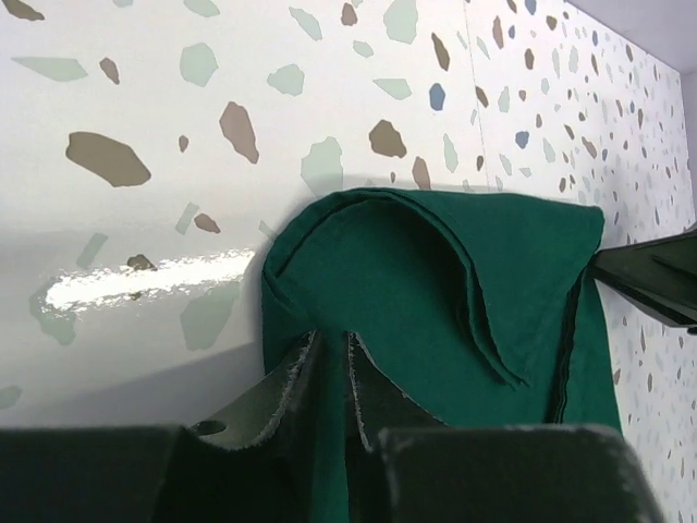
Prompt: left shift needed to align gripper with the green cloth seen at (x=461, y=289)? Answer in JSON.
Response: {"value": false}

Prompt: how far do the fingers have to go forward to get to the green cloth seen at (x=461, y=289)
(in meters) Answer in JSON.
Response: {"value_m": 0.053}

